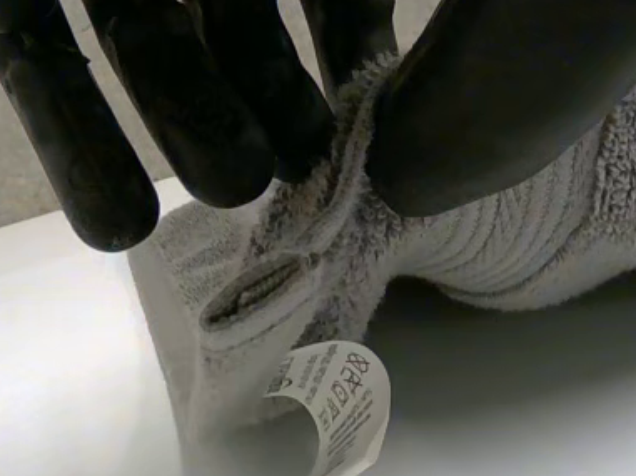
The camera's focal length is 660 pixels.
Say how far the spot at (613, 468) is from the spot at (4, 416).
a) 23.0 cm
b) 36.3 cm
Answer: a
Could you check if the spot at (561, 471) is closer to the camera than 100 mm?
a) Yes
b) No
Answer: b
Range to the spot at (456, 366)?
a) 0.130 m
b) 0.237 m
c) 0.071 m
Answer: b
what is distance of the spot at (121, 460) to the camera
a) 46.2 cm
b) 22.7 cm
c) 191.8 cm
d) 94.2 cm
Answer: b
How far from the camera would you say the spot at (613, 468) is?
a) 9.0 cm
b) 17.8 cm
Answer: b
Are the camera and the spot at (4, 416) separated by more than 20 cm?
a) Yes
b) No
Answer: a
